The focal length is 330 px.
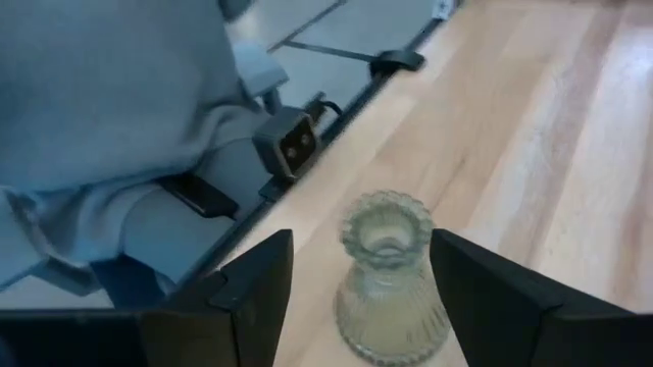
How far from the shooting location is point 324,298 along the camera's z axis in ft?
0.701

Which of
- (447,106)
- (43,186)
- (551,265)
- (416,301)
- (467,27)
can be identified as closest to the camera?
(416,301)

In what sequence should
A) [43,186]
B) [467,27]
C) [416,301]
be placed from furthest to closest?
1. [43,186]
2. [467,27]
3. [416,301]

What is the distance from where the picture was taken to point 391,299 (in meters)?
0.159

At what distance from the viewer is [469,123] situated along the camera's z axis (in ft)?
0.967

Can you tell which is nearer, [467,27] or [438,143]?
[438,143]

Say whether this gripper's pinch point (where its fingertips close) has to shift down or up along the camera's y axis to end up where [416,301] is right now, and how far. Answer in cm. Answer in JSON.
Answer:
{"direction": "down", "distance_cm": 4.1}

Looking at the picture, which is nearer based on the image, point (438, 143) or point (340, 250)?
point (340, 250)

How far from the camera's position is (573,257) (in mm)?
200

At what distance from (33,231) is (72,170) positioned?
149 millimetres

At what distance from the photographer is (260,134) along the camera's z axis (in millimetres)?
258

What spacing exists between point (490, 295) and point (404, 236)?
0.195 ft

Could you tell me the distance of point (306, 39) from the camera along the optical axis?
2.170 metres

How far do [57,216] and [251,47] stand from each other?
513mm

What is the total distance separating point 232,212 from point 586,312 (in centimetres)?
56.7

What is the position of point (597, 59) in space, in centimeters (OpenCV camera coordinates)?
(26.6, -12.4, 32.1)

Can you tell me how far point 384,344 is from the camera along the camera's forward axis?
0.175 meters

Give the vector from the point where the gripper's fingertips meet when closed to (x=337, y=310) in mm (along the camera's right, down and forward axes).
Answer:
(-5, 60, 98)

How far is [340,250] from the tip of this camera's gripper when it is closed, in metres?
0.129

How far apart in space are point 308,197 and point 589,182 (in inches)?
8.13

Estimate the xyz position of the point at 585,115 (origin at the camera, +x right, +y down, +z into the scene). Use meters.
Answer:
(0.218, -0.059, 0.276)

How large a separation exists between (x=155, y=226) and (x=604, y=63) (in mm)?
651

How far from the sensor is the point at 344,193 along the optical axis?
0.269 metres

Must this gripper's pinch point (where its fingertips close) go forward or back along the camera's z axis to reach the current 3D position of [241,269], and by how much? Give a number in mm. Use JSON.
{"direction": "back", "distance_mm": 35}

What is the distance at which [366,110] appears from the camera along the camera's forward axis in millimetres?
334

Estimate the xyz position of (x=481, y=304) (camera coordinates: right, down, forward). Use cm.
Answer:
(3.6, 2.8, 7.6)
